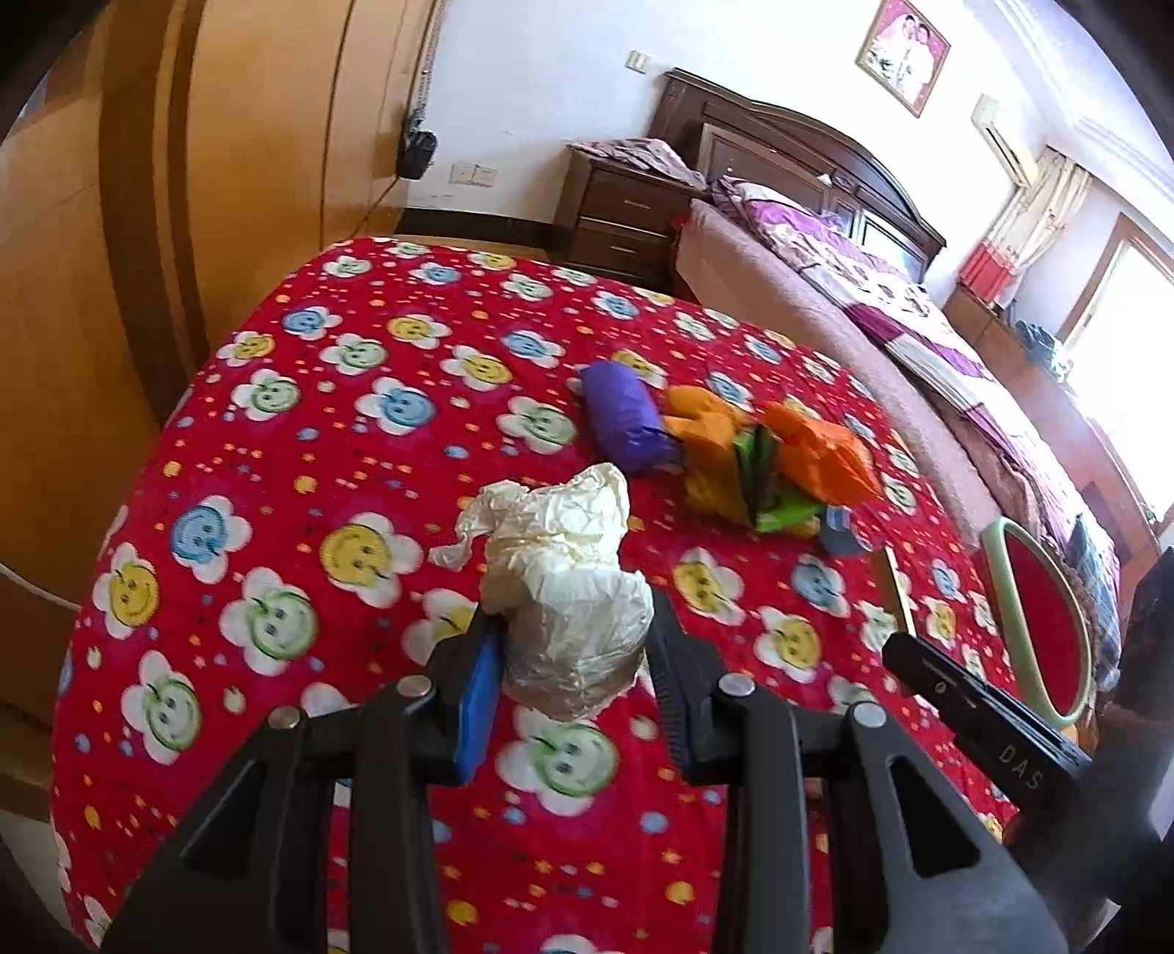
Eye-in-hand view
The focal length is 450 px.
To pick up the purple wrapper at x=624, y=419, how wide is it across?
0.037m
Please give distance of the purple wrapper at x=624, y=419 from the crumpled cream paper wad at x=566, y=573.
0.136m
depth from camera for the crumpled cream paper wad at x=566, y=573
0.091m
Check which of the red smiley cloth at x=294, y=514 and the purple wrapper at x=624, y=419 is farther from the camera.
The purple wrapper
